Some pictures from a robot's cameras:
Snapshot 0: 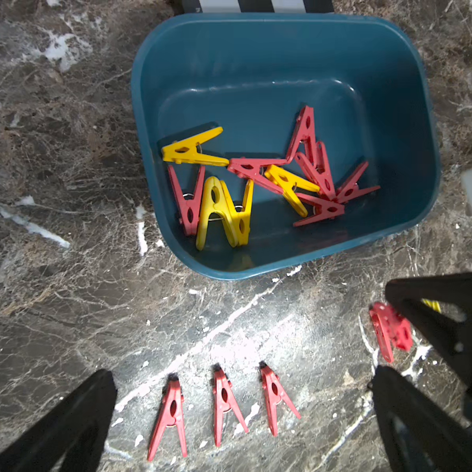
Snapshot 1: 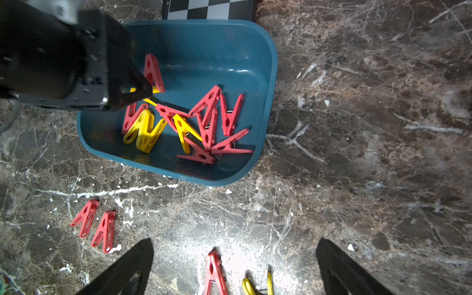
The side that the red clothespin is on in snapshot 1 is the left.
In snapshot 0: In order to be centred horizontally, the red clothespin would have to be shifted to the left.
